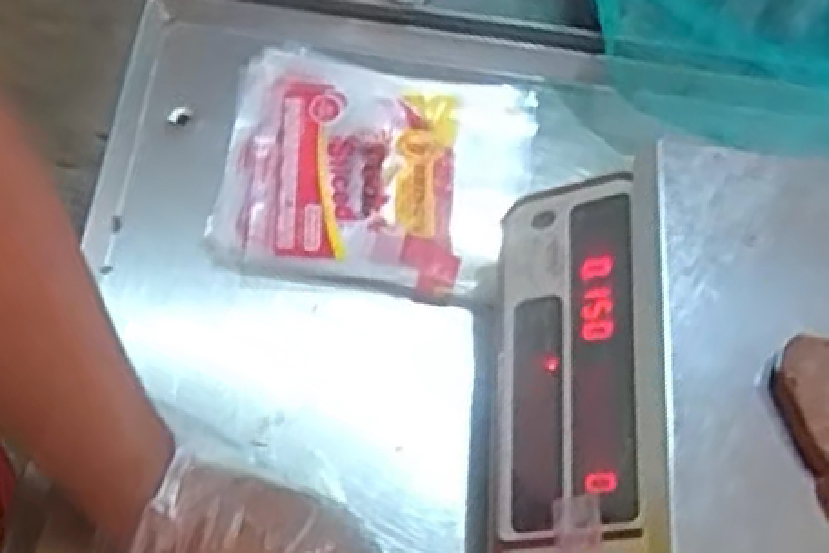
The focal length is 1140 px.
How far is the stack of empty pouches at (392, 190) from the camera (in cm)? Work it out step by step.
Opposite edges: (228, 145), (511, 201)
Physical span ≈ 18.3 cm
Apparent span = √((511 − 228)² + (201 − 145)²) = 288 px
Depth = focal length × physical span / apparent span = 1140 × 18.3 / 288 = 72.4 cm
